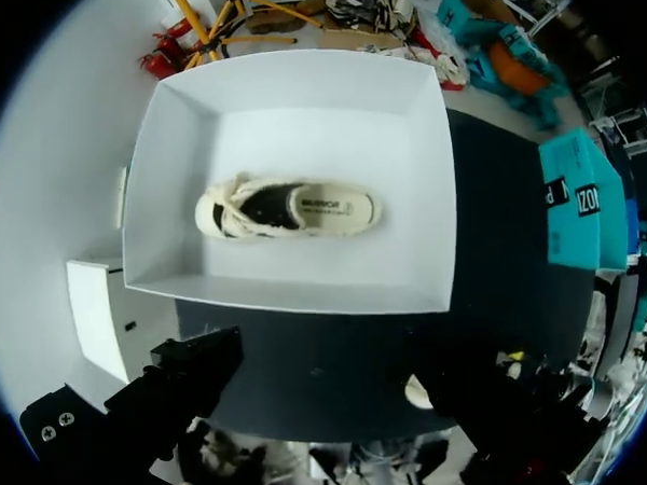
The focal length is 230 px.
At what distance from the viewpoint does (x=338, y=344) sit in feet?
1.105

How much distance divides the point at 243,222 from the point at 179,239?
0.168 metres

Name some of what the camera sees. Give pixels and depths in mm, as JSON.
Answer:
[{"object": "white shoebox", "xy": [296, 89], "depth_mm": 288}]

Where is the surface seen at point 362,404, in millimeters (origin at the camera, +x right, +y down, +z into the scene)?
(72, 297, 337)

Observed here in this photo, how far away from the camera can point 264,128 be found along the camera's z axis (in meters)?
0.340

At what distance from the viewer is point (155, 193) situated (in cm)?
26.1

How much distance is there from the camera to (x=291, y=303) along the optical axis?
219 millimetres

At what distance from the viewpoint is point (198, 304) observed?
0.340 m

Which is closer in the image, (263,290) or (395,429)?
(263,290)

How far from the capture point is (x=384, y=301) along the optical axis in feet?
0.789

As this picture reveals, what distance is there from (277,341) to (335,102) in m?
0.400

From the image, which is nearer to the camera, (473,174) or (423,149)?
(423,149)

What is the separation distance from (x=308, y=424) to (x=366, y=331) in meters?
0.233

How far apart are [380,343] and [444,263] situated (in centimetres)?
19.3

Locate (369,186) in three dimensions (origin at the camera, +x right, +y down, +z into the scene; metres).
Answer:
(0.070, -0.085, 0.338)

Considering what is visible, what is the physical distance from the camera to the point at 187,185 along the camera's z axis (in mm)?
336

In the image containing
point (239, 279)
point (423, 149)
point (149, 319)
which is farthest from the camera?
point (149, 319)

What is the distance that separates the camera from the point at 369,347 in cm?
33.6
